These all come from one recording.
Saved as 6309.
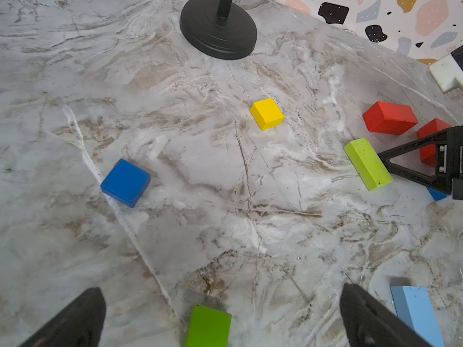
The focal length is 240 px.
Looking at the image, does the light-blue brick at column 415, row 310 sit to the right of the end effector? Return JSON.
{"estimate": true}

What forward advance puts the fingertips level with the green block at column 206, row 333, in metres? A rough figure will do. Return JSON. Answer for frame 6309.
{"estimate_m": 0.04}

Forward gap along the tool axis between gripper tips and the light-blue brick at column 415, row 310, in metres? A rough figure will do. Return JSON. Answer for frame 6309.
{"estimate_m": 0.08}

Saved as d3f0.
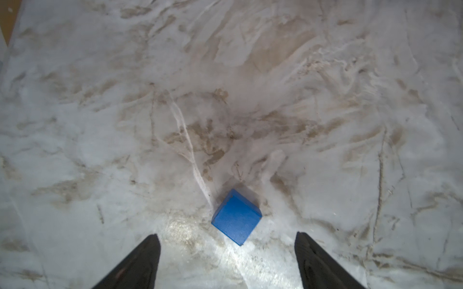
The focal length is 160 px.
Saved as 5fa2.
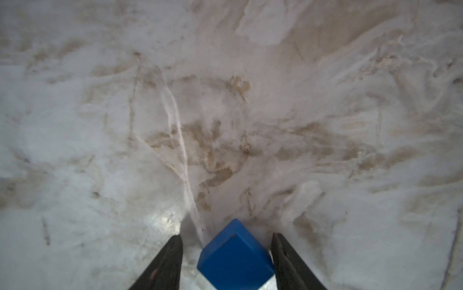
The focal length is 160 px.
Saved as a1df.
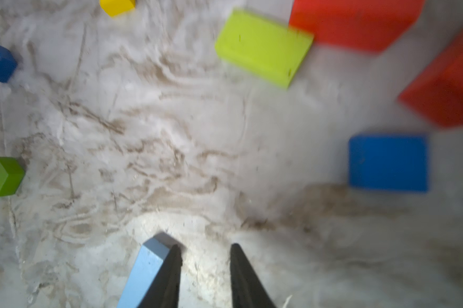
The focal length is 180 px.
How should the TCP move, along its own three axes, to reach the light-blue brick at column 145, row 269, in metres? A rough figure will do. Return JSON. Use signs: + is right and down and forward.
{"right_m": -0.04, "down_m": 0.05, "forward_m": 0.02}

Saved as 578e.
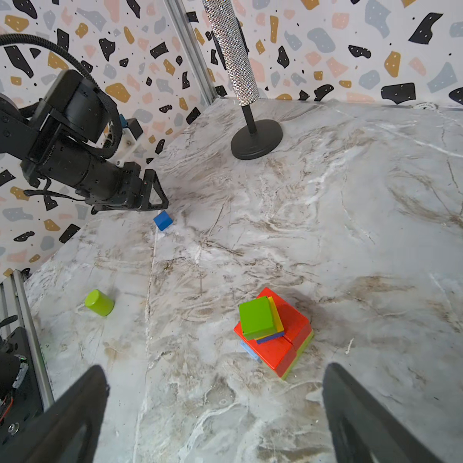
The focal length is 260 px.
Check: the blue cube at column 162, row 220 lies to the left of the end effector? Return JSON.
{"estimate": true}

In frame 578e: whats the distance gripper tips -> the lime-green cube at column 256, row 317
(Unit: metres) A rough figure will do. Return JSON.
{"estimate_m": 0.15}

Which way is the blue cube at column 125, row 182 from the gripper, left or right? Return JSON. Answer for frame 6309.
{"estimate": "left"}

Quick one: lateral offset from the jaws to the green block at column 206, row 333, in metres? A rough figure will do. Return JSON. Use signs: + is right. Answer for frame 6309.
{"right_m": -0.01}

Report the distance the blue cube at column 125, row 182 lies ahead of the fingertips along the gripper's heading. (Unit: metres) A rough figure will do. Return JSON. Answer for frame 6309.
{"estimate_m": 0.12}

